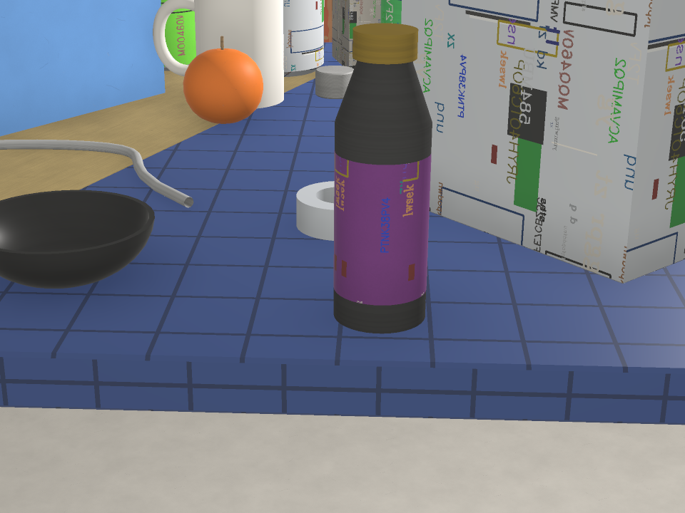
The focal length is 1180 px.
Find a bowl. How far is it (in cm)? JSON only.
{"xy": [70, 231], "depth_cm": 67.1}
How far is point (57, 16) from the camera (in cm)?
90.6
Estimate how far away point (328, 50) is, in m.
1.19
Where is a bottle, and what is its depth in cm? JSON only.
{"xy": [382, 185], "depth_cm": 54.5}
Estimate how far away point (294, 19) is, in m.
1.05
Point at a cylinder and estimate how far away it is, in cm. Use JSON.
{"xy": [332, 81], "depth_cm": 99.7}
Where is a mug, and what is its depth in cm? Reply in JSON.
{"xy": [238, 33], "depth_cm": 94.4}
